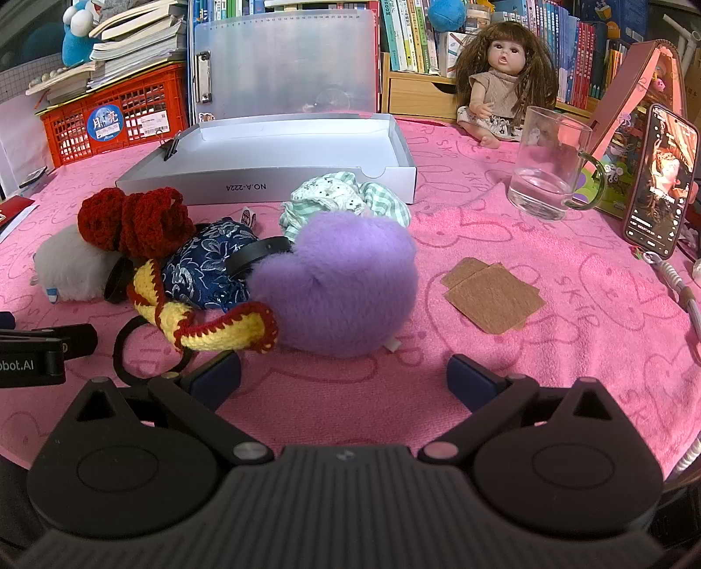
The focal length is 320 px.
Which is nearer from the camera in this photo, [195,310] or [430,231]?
[195,310]

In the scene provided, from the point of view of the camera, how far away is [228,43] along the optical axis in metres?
0.431

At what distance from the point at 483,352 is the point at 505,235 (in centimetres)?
12.9

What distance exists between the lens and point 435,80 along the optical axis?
0.509 m

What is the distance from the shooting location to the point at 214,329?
0.456 feet

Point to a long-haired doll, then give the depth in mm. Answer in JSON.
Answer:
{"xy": [495, 88], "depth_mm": 438}

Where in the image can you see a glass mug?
(549,164)

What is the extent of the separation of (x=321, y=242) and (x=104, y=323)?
0.530 feet

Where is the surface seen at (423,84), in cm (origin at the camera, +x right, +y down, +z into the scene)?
(14.3, -35.8, 51.3)

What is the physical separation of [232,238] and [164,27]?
1.717 ft

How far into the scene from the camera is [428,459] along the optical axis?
0.055 m

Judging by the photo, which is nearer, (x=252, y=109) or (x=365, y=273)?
(x=365, y=273)

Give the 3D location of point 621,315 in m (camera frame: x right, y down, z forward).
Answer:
(0.205, 0.027, 0.178)

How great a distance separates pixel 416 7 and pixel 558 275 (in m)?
0.584

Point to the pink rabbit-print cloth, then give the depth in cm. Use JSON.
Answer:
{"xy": [547, 332], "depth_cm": 17.1}

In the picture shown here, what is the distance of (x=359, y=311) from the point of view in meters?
0.132

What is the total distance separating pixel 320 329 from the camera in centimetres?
13.6

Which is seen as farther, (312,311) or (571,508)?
(312,311)

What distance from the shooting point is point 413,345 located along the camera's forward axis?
0.167 metres

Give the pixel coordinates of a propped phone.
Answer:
[660,181]

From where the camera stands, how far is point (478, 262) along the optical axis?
22.3 centimetres
